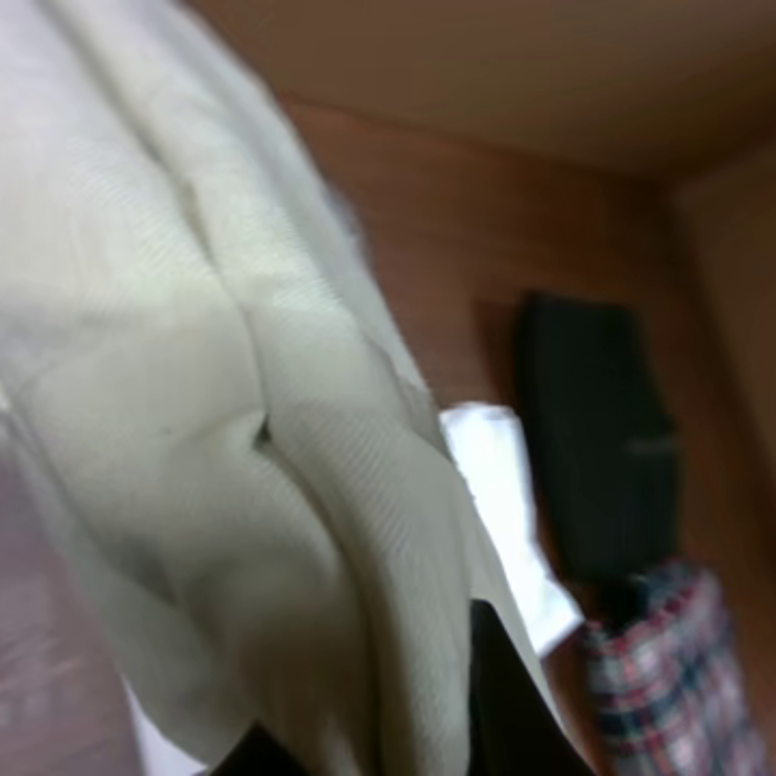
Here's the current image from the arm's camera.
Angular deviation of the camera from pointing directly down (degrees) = 43
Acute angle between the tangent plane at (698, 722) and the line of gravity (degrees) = 84
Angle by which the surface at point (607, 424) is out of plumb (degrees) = 81
